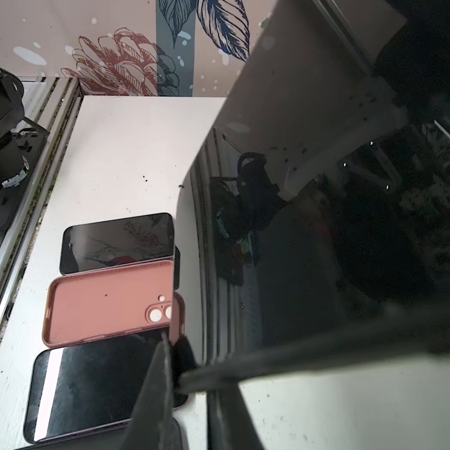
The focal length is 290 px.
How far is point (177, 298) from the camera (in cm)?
10.2
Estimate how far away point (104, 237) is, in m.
0.387
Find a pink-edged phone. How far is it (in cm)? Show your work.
Position in the image: (102, 303)
Edge pixels: (102, 269), (115, 335)
Span in pixels = √((115 − 102)² + (335 − 269)²) = 67 px
Real span ≈ 7.6 cm
Distance from the camera = focal length × real span / span in pixels = 290 × 7.6 / 67 = 32.9 cm
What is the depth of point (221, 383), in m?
0.074
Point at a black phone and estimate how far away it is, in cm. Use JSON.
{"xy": [88, 378], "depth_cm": 28.0}
